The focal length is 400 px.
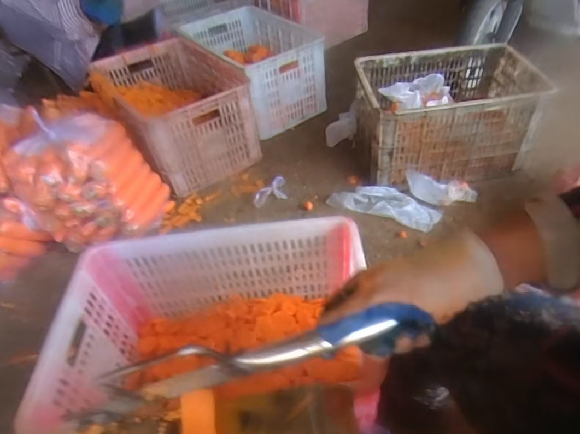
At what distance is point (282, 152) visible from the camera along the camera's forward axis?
1.582 m

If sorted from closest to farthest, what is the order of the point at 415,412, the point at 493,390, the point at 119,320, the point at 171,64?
1. the point at 493,390
2. the point at 415,412
3. the point at 119,320
4. the point at 171,64

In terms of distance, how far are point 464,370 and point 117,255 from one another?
2.238ft

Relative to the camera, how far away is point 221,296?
3.246ft

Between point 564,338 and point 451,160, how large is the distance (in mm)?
996

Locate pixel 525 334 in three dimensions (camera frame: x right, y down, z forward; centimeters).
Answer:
(24.6, 12.3, 39.4)

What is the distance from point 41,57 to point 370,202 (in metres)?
1.332

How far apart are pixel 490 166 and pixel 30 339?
1425 mm

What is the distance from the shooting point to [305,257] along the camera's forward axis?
923mm

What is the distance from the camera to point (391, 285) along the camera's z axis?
0.997ft

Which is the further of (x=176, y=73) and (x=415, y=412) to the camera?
(x=176, y=73)

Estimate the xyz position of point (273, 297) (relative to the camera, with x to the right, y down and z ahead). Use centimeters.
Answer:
(-3.8, 19.5, 98.0)

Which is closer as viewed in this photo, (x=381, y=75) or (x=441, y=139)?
(x=441, y=139)

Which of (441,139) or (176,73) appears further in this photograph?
(176,73)

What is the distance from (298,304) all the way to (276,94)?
0.925 metres

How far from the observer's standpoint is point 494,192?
49.59 inches

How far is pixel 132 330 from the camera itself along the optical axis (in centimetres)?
96.1

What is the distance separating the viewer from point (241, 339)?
2.769 feet

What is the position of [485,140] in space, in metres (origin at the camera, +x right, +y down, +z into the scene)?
(0.636, -0.249, 1.262)

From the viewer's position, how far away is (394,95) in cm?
148.4

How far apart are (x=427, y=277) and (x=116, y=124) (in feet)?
3.771

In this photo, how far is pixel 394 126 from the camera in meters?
1.180

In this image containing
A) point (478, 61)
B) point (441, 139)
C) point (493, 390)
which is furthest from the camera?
point (478, 61)
